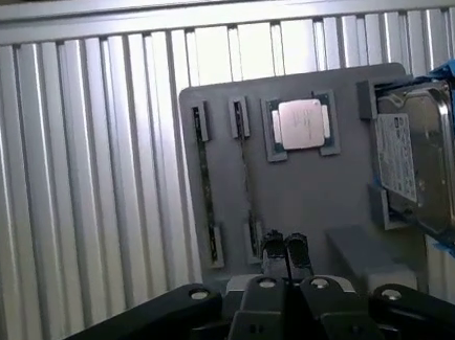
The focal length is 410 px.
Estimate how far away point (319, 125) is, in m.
0.362
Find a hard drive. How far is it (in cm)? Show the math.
Location: (433, 176)
Edges: (425, 81), (441, 242)
Size in the image = √((441 - 425)² + (242 - 81)²) = 162 px
Physical size ≈ 10.0 cm
Depth = focal length × physical size / size in the image = 410 × 10.0 / 162 = 25.3 cm
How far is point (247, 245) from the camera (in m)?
0.361
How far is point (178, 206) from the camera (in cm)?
38.0
